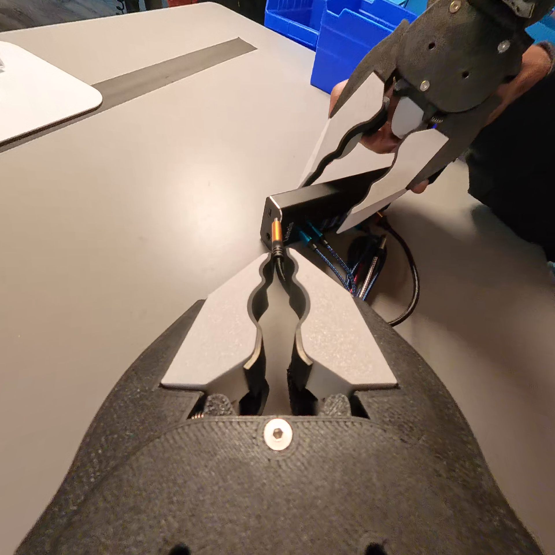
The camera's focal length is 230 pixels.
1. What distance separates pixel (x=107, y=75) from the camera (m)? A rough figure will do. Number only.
0.30
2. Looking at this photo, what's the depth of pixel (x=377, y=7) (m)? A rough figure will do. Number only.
0.45
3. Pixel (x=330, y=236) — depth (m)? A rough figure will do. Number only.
0.25
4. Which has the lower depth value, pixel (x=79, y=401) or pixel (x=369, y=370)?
pixel (x=369, y=370)
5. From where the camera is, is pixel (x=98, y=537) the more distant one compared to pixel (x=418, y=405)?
No
